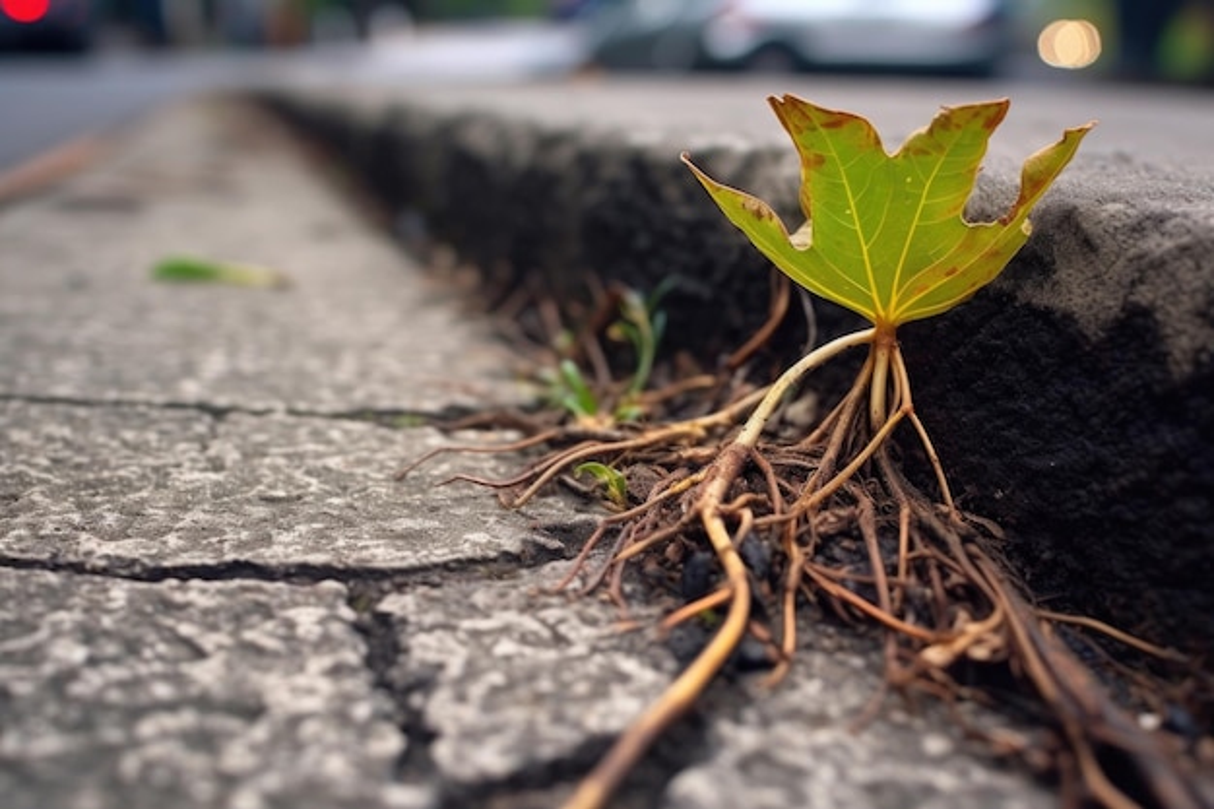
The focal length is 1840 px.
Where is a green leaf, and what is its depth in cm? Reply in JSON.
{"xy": [893, 208], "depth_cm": 38.9}
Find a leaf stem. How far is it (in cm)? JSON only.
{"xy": [794, 379], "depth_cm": 40.9}
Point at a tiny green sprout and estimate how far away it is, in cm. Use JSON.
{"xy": [644, 354], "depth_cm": 51.4}
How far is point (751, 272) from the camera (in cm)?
49.2
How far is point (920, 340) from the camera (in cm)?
42.0
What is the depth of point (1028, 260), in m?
0.396
